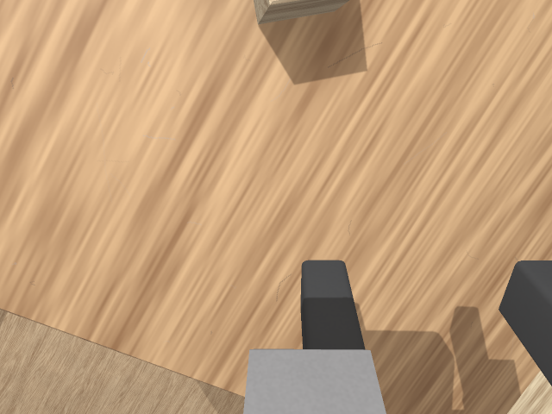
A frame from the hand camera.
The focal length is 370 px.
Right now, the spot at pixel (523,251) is 12 centimeters from the gripper tips.
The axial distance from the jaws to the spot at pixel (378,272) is 6 centimeters.
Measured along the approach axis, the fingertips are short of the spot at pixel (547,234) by 8 centimeters.
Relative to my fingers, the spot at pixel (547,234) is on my right.
